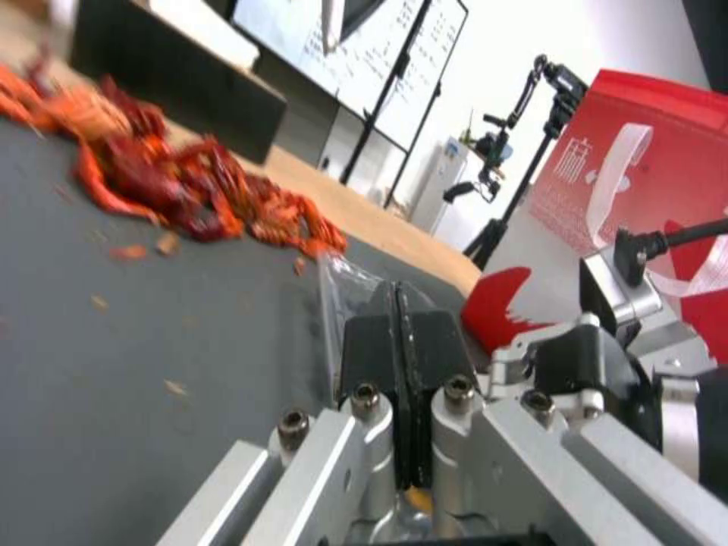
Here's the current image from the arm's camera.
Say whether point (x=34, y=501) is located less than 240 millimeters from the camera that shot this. Yes
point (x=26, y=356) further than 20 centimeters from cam No
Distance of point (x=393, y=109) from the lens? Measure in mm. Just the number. 2693
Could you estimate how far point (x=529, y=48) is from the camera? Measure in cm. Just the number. 303.5
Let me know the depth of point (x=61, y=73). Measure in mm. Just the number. 365
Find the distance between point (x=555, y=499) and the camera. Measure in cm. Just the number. 6.3
